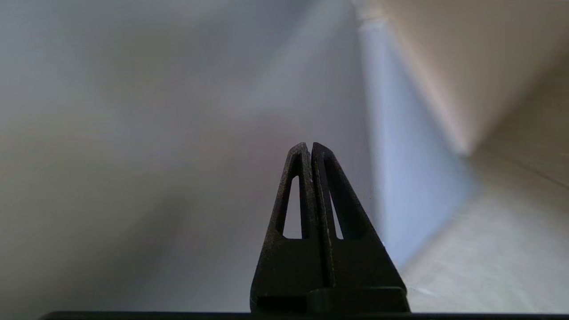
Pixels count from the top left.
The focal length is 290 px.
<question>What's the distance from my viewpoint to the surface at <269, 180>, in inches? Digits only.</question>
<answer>20.6</answer>
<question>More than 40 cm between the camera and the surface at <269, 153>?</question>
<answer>Yes</answer>
